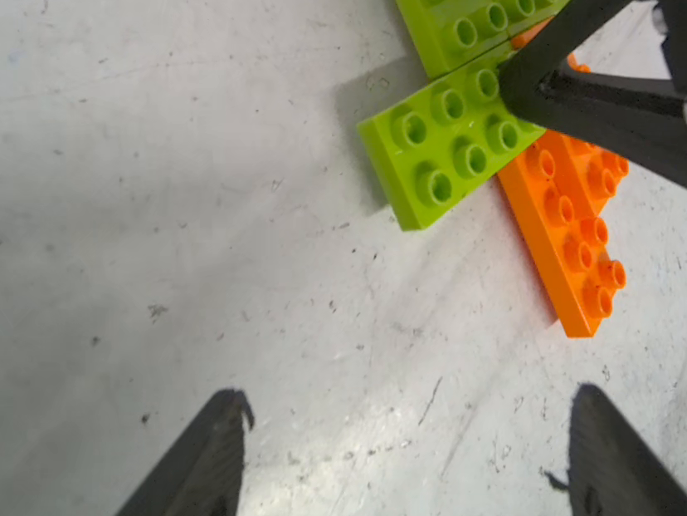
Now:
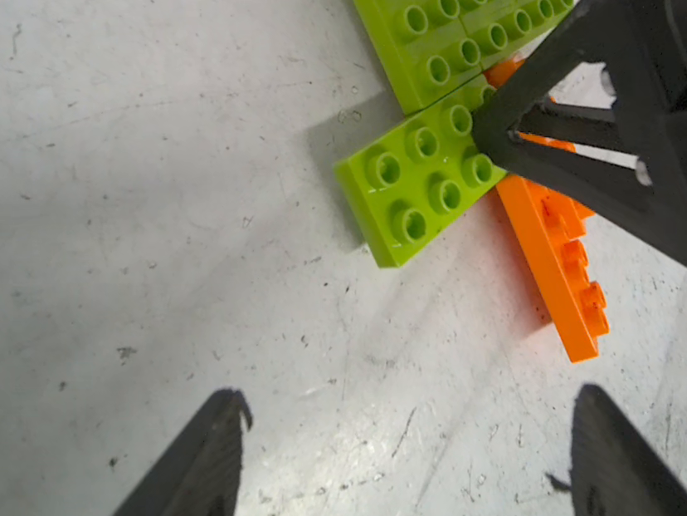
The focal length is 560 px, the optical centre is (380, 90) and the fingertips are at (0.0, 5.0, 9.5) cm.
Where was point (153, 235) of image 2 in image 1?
[184, 195]
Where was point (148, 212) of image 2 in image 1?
[178, 171]
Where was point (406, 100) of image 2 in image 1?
[431, 63]
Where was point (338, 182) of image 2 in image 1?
[365, 147]
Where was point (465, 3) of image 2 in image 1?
out of view
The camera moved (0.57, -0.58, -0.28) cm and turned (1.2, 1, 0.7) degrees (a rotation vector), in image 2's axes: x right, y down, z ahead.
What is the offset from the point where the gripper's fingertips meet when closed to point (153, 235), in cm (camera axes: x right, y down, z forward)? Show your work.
Same point in image 1: (184, 195)
Lens distortion: small, but non-square pixels can throw off triangulation
Depth ≈ 13.3 cm
Right of the camera ≈ -5.4 cm
Down from the camera ≈ 3.2 cm
Offset = (right, down, depth) - fingertips = (-5.4, 3.2, 13.3) - (0.0, 5.0, 9.5) = (-5.4, -1.8, 3.8) cm
Would the fingertips close on that exact spot? no
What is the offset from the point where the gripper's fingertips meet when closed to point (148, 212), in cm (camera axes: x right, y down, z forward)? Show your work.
Same point in image 1: (178, 171)
Lens distortion: small, but non-square pixels can throw off triangulation
Depth ≈ 13.3 cm
Right of the camera ≈ -5.6 cm
Down from the camera ≈ 2.7 cm
Offset = (right, down, depth) - fingertips = (-5.6, 2.7, 13.3) - (0.0, 5.0, 9.5) = (-5.6, -2.3, 3.8) cm
Would the fingertips close on that exact spot? no
